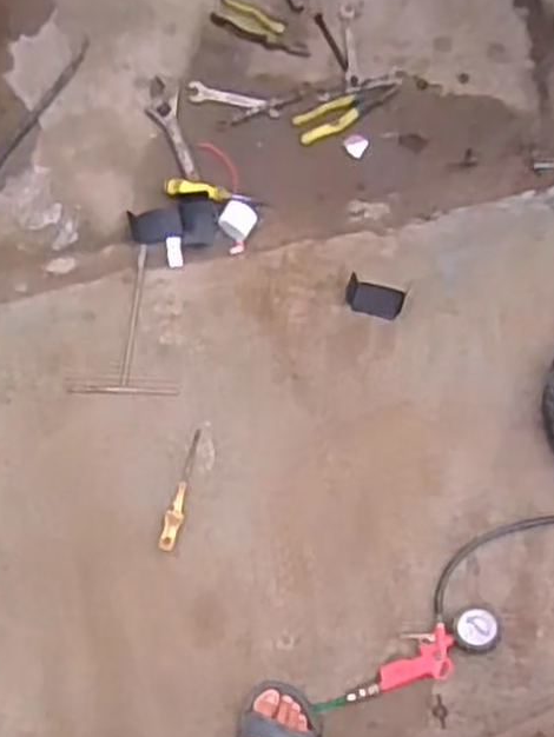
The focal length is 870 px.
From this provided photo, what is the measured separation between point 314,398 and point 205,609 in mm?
392

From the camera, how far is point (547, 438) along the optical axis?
4.663 ft

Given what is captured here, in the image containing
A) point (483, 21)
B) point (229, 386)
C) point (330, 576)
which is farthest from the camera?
point (483, 21)

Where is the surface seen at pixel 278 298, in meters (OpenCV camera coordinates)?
(-0.001, -0.110, 1.554)

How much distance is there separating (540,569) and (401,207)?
688 millimetres

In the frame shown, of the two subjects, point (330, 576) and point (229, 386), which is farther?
point (229, 386)

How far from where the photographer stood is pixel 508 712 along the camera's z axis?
1238 mm

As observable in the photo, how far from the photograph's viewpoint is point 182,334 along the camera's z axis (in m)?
1.531

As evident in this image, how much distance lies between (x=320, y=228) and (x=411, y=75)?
1.083 ft

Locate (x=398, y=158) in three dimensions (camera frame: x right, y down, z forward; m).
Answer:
(0.213, -0.359, 1.685)

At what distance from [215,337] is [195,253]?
0.170 meters

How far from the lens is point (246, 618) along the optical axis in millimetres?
1292

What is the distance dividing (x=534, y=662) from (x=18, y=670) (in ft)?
2.589

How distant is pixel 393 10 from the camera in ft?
5.722

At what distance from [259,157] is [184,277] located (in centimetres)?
26.3

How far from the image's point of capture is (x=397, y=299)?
1.538m

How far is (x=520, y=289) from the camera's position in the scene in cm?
155.1

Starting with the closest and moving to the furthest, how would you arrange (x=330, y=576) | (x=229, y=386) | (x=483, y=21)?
(x=330, y=576), (x=229, y=386), (x=483, y=21)

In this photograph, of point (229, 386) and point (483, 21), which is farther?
point (483, 21)

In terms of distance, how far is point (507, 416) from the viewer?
4.763ft

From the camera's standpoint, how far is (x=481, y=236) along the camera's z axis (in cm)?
161.1

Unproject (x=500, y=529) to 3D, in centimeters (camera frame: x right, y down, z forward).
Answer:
(34.7, 25.6, 135.9)
